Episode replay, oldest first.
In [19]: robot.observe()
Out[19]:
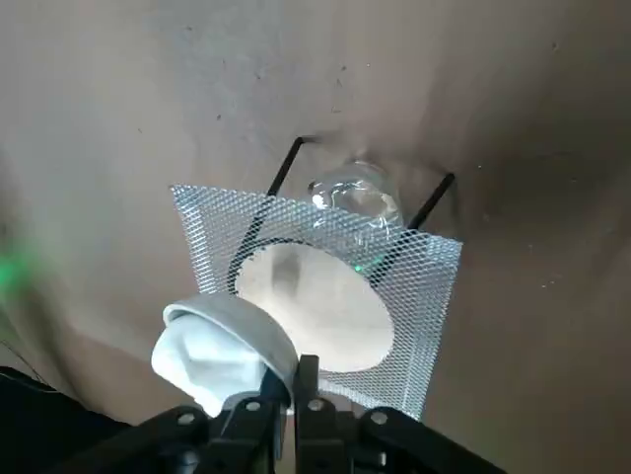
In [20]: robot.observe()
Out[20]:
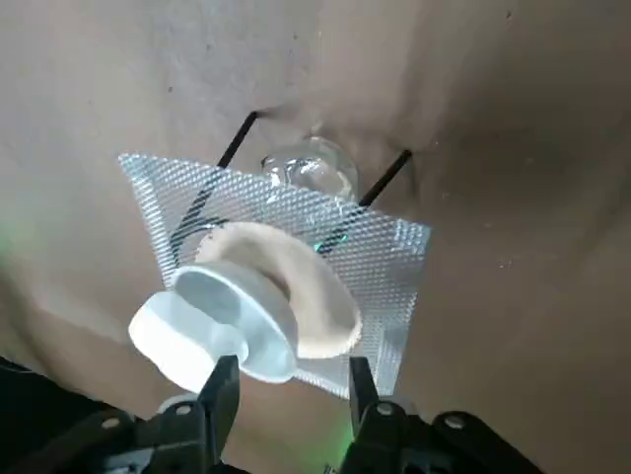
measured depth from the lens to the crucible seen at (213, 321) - 0.143 m
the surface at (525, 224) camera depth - 0.249 m
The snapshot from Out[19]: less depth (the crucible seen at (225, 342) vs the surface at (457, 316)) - The crucible seen at (225, 342)
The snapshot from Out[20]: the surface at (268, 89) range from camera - 0.254 m
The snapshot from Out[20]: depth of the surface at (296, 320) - 0.161 m
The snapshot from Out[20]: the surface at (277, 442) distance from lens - 0.605 m
